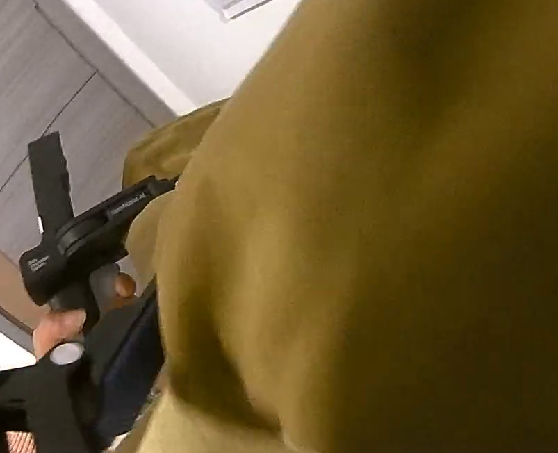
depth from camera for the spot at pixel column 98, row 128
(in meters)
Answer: approximately 1.201 metres
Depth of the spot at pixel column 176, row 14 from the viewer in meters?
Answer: approximately 0.776 metres
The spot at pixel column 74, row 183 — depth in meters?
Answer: approximately 1.190 metres
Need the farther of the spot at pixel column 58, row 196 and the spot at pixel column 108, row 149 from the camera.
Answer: the spot at pixel column 108, row 149
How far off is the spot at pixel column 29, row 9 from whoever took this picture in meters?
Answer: approximately 1.049 metres
